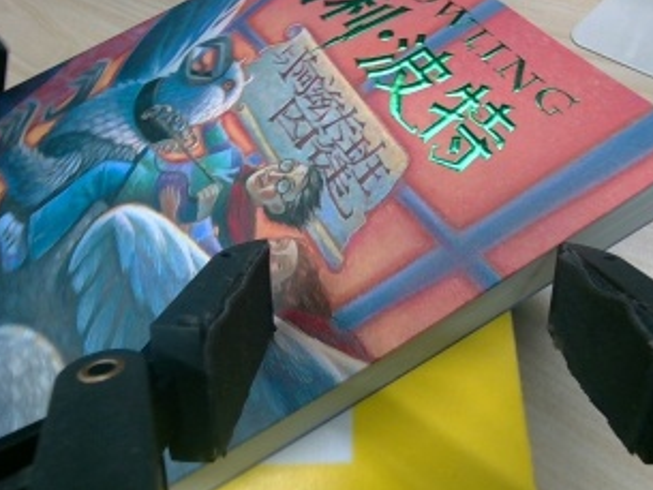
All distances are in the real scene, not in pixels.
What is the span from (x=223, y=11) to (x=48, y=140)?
7.3 centimetres

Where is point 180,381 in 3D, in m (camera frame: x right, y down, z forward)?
(-0.020, 0.019, 0.066)

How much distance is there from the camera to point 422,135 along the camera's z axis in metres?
0.109

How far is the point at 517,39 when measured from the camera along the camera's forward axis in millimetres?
122

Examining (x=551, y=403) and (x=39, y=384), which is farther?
(x=551, y=403)

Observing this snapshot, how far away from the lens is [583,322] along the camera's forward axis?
77 millimetres

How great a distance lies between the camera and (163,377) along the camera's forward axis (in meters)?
0.066

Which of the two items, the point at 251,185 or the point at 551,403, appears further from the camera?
the point at 551,403

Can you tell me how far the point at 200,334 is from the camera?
64 mm

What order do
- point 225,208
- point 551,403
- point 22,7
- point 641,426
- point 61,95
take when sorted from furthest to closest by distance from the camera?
point 22,7, point 61,95, point 551,403, point 225,208, point 641,426

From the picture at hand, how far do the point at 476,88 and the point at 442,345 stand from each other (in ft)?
0.212

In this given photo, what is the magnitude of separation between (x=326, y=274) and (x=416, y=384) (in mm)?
35

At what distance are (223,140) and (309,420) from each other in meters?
0.076

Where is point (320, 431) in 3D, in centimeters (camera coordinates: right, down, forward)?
(-0.1, 4.3, 10.7)

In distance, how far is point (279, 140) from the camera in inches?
4.81

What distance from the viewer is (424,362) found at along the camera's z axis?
0.356 feet

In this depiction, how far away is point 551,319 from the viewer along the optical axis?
90 mm

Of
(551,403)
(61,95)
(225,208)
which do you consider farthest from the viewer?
(61,95)

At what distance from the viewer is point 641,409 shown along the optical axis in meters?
0.062

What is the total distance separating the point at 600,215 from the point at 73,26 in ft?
1.162

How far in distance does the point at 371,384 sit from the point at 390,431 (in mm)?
13

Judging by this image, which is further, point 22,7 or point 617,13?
point 22,7

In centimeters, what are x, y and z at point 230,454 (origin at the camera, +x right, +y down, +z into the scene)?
(-1.7, 3.7, 8.5)
